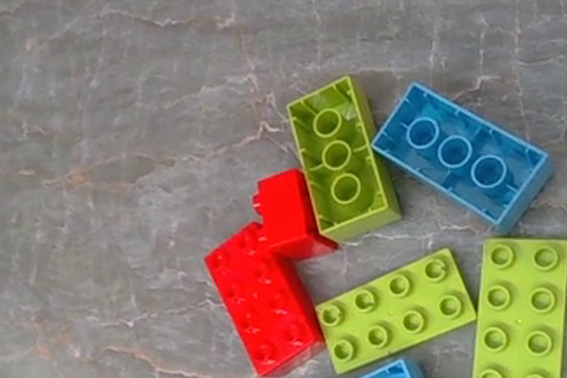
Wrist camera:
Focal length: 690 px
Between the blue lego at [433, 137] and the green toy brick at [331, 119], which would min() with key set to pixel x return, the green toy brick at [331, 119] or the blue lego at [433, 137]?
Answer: the green toy brick
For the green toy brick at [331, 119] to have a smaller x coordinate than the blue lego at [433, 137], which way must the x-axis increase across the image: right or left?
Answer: right
